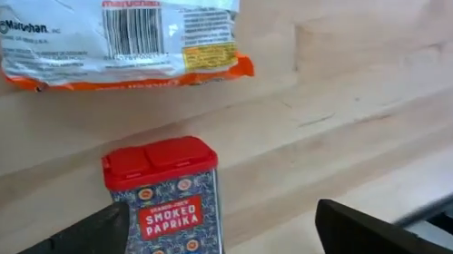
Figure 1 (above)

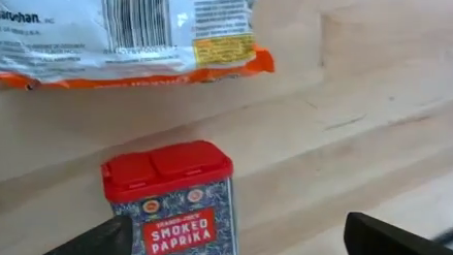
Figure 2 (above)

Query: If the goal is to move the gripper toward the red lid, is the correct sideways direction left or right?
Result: Left
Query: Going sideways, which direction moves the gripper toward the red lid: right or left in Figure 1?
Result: Left
